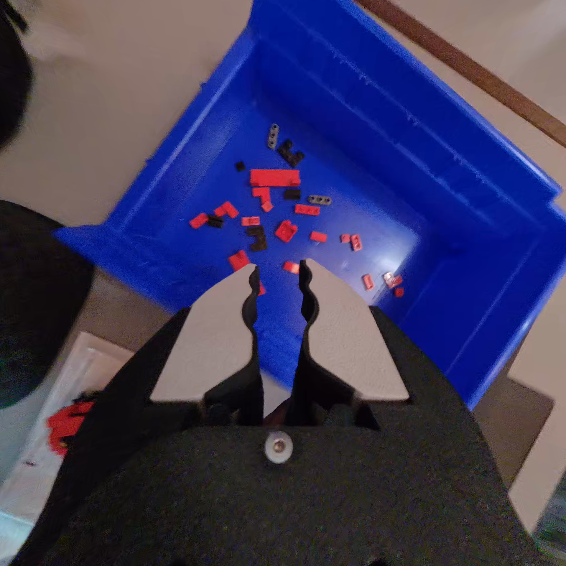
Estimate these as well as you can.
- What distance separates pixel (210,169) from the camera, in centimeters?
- I'd estimate 23.4 centimeters.
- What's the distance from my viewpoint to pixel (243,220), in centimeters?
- The camera is 23.7 centimeters from pixel (243,220).
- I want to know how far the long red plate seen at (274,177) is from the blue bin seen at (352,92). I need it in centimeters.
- 9.3 centimeters or so.
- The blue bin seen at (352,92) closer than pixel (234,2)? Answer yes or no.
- Yes.
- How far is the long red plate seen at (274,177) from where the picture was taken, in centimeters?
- It's about 23.8 centimeters away.
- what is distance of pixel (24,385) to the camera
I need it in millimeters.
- 221 millimeters or so.
